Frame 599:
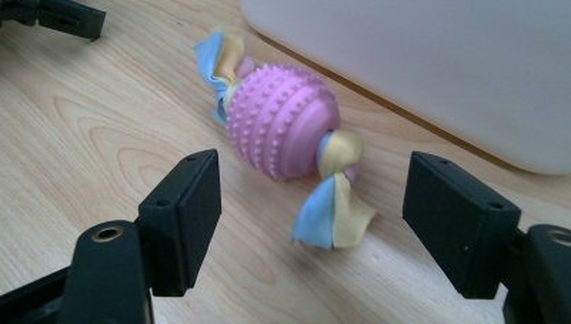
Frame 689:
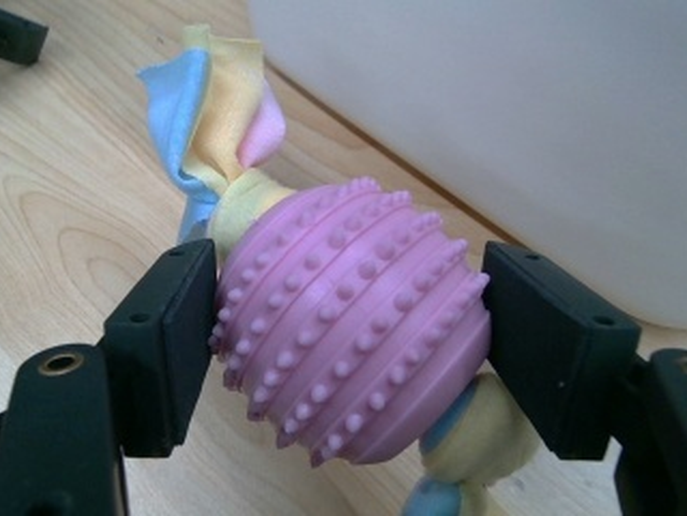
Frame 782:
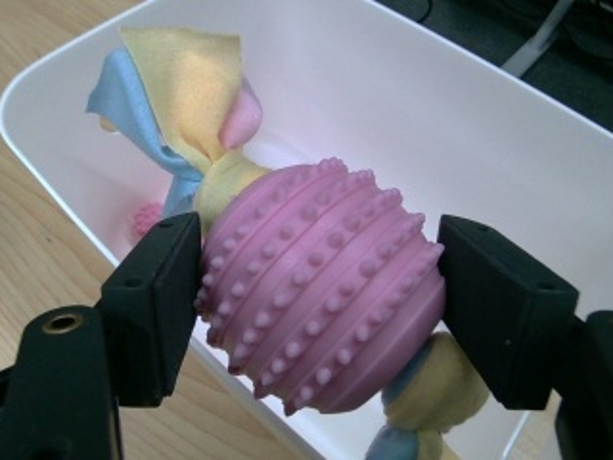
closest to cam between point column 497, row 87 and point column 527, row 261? Point column 527, row 261.
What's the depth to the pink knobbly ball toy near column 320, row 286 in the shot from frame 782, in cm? Roughly 8.0 centimeters.
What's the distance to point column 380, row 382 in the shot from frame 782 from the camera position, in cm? Roughly 8.3 centimeters.
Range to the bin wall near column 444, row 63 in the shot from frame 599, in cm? Roughly 14.9 centimeters.
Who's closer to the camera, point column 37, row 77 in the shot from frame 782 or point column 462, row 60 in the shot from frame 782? Point column 37, row 77 in the shot from frame 782.
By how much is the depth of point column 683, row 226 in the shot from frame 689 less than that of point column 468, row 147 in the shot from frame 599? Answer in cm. 3.2 centimeters.
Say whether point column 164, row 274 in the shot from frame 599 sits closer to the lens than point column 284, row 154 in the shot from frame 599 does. Yes.
